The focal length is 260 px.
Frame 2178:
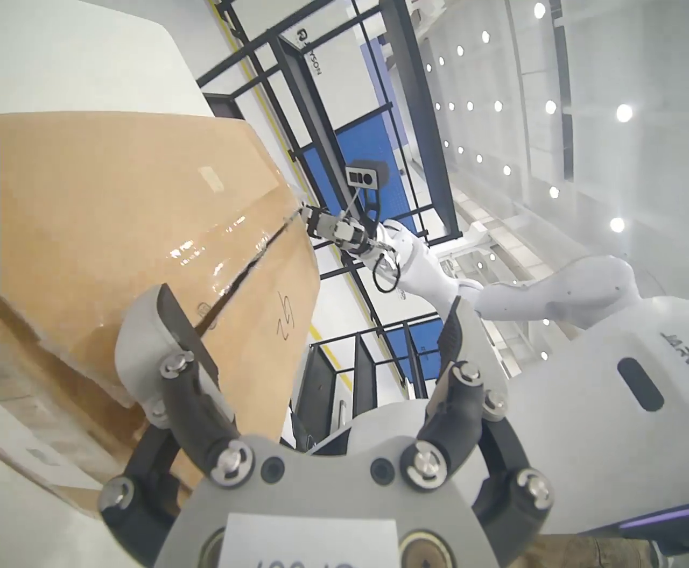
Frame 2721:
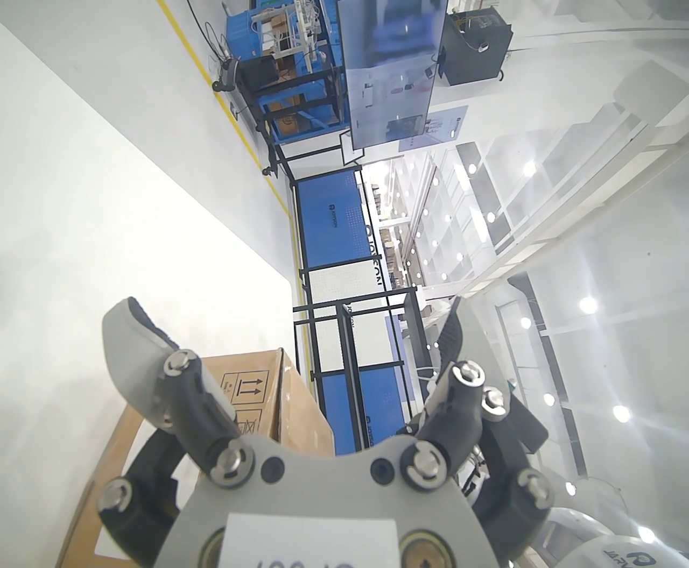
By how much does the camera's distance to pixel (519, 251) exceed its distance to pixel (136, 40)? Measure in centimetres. 303 centimeters
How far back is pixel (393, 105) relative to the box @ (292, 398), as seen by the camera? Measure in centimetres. 218 centimeters
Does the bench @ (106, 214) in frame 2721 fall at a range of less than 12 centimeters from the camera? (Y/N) N
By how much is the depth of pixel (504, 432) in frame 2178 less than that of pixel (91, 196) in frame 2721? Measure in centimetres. 17 centimeters
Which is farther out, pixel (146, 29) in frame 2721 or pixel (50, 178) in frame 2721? pixel (146, 29) in frame 2721
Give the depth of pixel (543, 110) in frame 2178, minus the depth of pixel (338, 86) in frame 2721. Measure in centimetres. 153 centimeters
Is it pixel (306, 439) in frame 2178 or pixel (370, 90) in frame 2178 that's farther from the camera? pixel (370, 90) in frame 2178
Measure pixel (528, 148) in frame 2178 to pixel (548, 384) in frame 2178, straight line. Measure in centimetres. 576 centimeters
